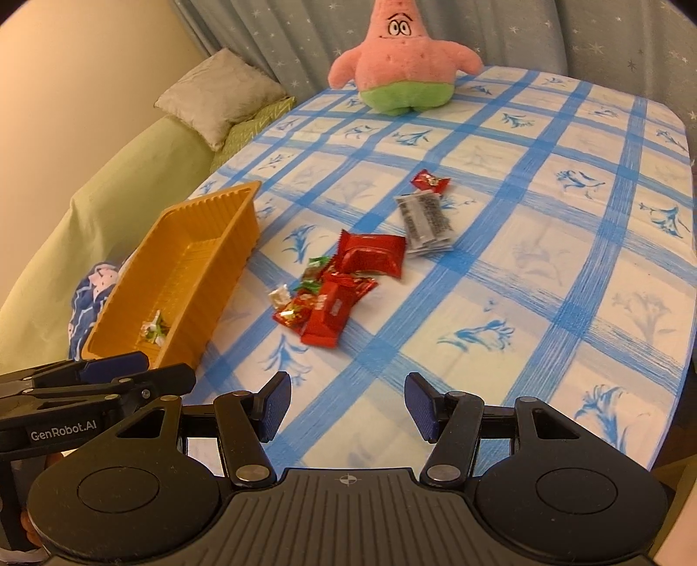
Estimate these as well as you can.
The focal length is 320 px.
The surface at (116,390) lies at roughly 132 millimeters from the camera.
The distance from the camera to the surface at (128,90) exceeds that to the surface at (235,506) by 1005 millimeters.
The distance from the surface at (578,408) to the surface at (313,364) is 210 millimeters.
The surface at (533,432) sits 66 millimeters from the camera.
